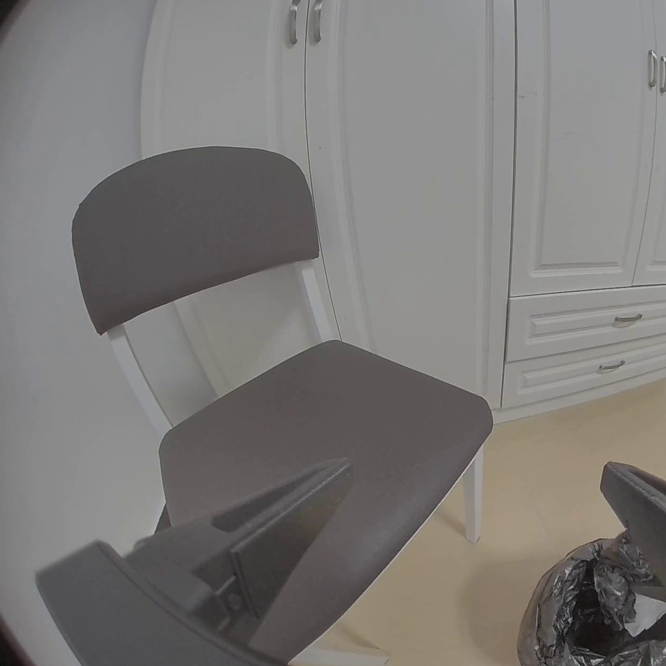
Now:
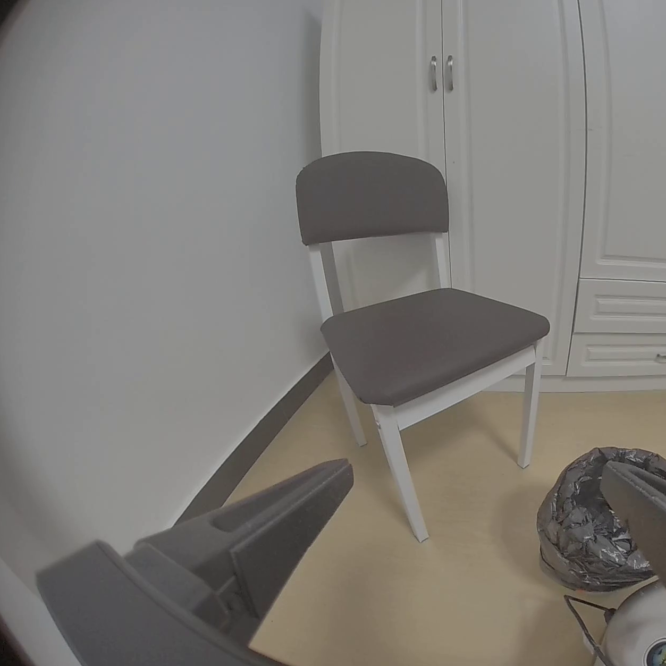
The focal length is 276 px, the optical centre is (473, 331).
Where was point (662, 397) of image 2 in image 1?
[606, 406]
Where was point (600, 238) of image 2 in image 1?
[535, 244]
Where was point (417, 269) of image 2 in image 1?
[288, 311]
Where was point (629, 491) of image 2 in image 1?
on the gripper
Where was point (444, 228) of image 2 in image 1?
[314, 252]
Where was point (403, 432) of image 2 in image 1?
hidden
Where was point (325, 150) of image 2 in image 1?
[146, 155]
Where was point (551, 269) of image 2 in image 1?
[473, 290]
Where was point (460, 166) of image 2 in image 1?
[331, 153]
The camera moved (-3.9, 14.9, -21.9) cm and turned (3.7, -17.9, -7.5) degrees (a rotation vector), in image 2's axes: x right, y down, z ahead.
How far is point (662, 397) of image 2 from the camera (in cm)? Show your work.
In image 1: (606, 406)
Lens distortion: too large to triangulate
Estimated depth: about 94.6 cm
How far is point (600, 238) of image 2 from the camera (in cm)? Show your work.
In image 1: (535, 244)
Lens distortion: too large to triangulate
Estimated depth: about 76.5 cm
